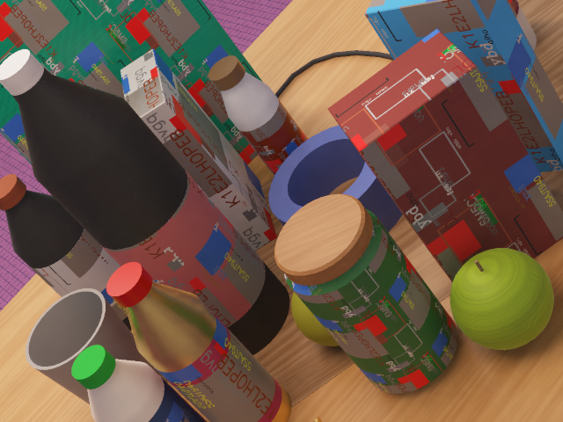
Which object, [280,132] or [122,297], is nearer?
[122,297]

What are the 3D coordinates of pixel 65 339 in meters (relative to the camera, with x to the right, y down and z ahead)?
(-0.182, 0.109, 1.007)

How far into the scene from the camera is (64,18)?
102.5 centimetres

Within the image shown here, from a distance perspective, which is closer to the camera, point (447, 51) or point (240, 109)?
point (447, 51)

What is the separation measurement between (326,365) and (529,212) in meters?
0.20

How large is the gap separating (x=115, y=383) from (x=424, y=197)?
259 millimetres

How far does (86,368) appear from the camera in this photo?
860 mm

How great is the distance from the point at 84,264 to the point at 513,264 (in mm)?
405

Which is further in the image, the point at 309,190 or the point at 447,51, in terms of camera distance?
the point at 309,190

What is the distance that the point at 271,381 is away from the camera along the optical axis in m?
0.91

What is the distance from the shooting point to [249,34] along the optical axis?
2.95 meters

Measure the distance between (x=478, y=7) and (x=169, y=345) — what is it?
0.32 metres

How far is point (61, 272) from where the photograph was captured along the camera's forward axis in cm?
104.4

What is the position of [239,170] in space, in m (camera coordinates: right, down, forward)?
(-0.038, -0.037, 1.086)

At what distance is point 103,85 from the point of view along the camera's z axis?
3.493ft

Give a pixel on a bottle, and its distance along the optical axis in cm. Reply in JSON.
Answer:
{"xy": [197, 351], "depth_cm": 84.7}

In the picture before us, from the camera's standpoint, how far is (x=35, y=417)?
1089 millimetres

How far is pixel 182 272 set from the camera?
3.026ft
